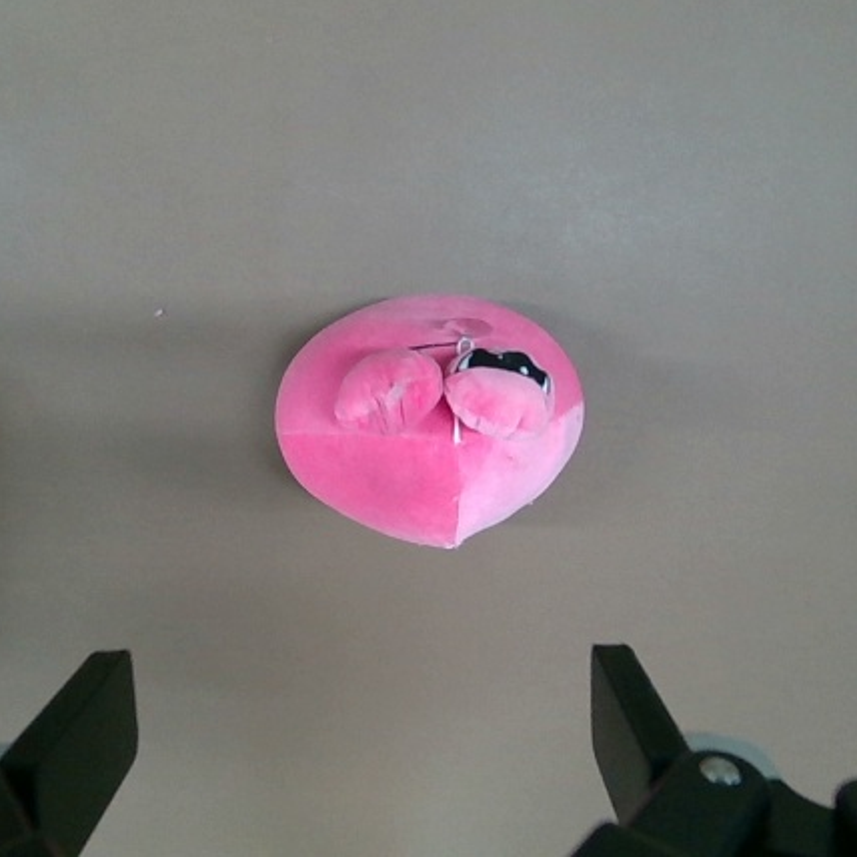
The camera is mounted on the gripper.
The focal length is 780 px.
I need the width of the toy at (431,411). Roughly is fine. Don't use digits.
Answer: Sixteen centimetres
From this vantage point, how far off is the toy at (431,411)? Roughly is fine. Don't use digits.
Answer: Forty centimetres
